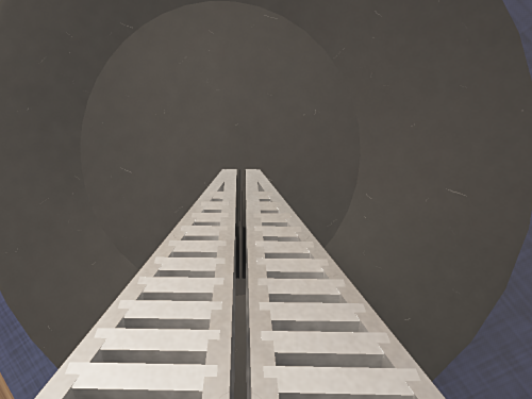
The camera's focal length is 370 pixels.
Q: Estimate the left/right move needed to align the gripper with the plate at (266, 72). (in m)
A: 0.008 metres to the right.
Q: What forward distance along the approach axis separates the fingertips from point (264, 79), in m?
A: 0.026 metres.
Q: What side-to-side motion aligns the claw with point (62, 247), in m?
A: 0.065 metres to the left.
Q: How far is point (264, 79) from the tool's pointing line, up or down, in the wrist camera image, in m?
A: 0.027 metres up.
